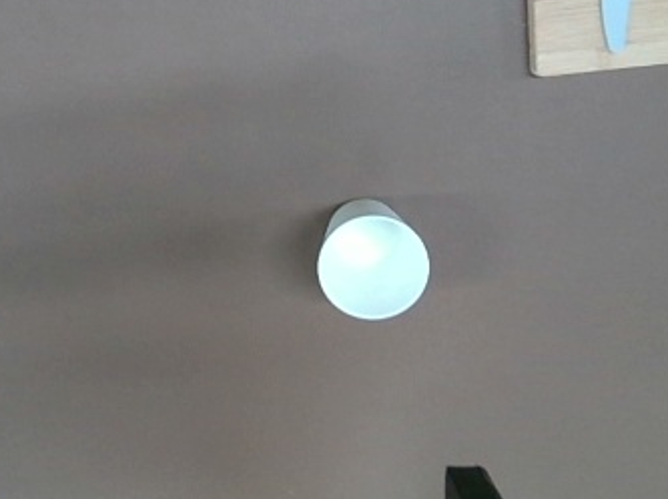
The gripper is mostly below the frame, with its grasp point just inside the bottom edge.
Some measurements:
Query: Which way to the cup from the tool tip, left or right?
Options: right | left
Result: right
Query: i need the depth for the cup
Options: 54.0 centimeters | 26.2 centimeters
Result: 54.0 centimeters
